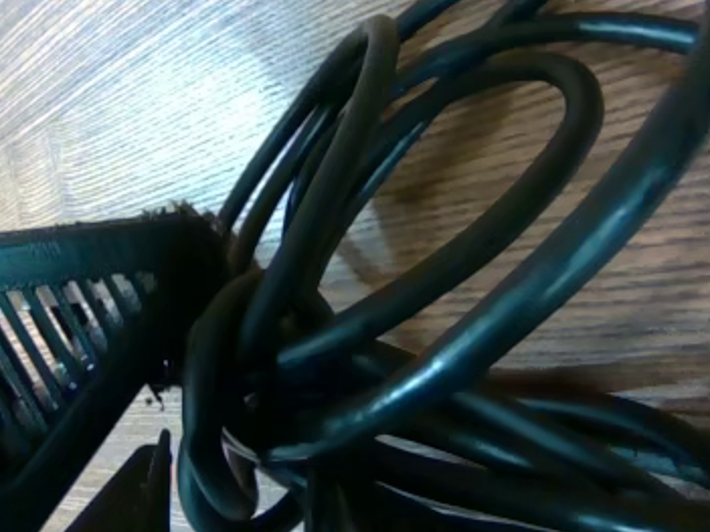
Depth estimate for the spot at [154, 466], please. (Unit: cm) Approximately 8.4 cm.
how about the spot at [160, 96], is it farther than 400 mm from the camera Nope.
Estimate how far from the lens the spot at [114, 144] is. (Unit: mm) Depth: 234 mm.
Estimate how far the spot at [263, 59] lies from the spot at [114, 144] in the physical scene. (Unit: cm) My estimate is 7.8 cm.
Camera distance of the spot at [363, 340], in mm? The camera is 95 mm from the spot at [363, 340].
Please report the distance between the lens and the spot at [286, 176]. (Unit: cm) Around 15.1 cm.
